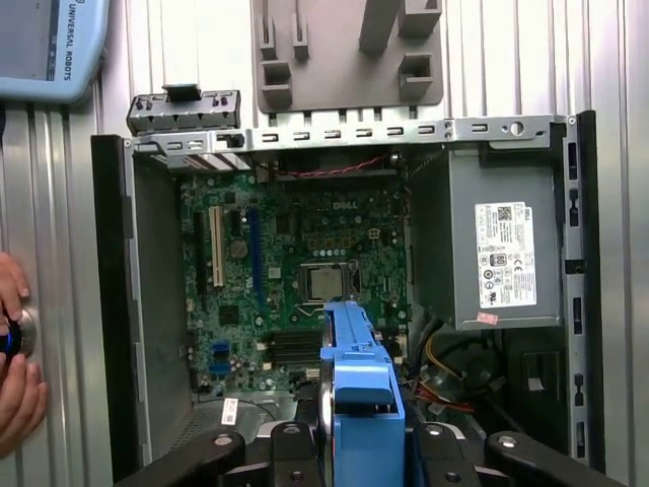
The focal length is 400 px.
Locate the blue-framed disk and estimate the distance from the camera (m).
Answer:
(360, 370), 0.127 m

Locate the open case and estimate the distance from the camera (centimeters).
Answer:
(113,305), 28.7 centimeters

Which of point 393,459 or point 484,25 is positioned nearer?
point 393,459

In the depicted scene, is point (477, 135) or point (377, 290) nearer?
point (477, 135)

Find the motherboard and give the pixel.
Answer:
[295,255]

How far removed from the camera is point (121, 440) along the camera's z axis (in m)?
0.289

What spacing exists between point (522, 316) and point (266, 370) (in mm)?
272

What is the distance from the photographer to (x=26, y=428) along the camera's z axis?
1.500 ft

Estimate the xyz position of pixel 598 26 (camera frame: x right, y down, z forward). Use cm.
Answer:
(31.0, -25.0, 44.8)

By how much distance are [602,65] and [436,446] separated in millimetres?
517

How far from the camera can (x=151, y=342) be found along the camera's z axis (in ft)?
1.041

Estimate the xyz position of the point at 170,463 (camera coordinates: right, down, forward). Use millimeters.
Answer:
(-37, 52, 96)

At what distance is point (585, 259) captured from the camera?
286mm

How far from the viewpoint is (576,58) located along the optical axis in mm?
449

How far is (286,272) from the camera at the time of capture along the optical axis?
0.443 meters

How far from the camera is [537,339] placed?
32.6 cm

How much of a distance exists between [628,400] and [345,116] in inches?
18.15

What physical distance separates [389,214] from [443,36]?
21.4cm

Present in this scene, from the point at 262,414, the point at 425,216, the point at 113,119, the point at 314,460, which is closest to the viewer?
the point at 314,460

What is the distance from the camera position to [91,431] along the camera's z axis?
46.6 cm
